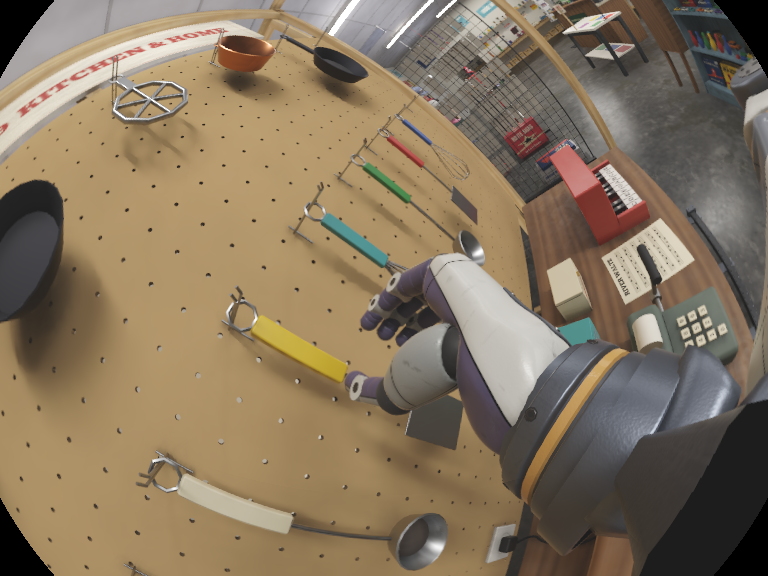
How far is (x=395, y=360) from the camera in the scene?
11.1 centimetres

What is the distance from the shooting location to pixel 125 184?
20.6 centimetres

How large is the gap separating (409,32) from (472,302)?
8229 millimetres

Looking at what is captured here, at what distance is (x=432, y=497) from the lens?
29.9 cm

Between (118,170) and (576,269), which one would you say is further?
(576,269)

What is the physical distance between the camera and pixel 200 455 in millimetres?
176

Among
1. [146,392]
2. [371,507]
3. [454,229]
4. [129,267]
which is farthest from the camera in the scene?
[454,229]

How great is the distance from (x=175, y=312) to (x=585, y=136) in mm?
3520

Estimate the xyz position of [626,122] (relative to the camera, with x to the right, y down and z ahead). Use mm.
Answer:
(2489, -1699, 1484)

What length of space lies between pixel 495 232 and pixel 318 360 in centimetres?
73.9

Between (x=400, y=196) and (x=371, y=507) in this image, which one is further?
(x=400, y=196)

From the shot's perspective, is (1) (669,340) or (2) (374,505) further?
(1) (669,340)

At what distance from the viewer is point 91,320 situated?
0.483 ft

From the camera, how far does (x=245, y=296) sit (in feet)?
0.896

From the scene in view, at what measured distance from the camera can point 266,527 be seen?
0.455 ft

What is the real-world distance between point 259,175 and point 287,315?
0.725ft

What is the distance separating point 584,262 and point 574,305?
0.691 ft

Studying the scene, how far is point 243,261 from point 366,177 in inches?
12.22

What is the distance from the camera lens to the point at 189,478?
126mm

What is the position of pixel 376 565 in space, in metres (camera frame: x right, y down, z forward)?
(-0.010, 0.361, 0.206)

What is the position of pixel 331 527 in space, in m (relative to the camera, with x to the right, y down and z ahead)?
(-0.060, 0.276, 0.211)

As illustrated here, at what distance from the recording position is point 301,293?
0.319m

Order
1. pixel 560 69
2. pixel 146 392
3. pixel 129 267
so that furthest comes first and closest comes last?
pixel 560 69 > pixel 129 267 > pixel 146 392
